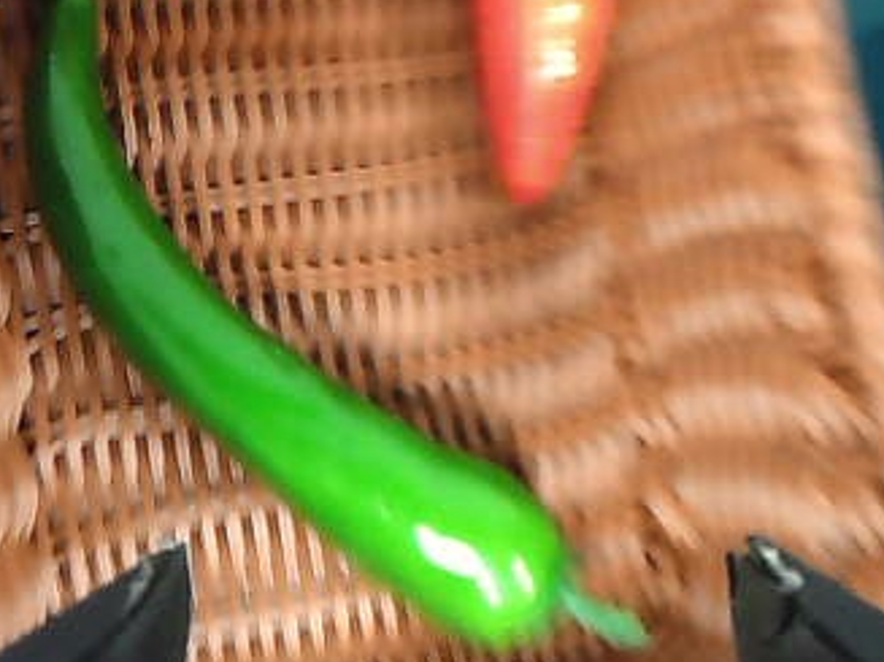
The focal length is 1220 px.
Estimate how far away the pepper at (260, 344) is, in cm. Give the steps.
Real size ≈ 14.4 cm
Edge pixels: (31, 79), (518, 644)
Size in pixels = sqrt((518 - 31)^2 + (644 - 79)^2) = 746 px
Distance from the camera = focal length * real size / size in pixels = 1220 * 14.4 / 746 = 23.5 cm
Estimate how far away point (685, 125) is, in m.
0.26
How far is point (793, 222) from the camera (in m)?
0.24
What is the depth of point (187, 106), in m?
0.26
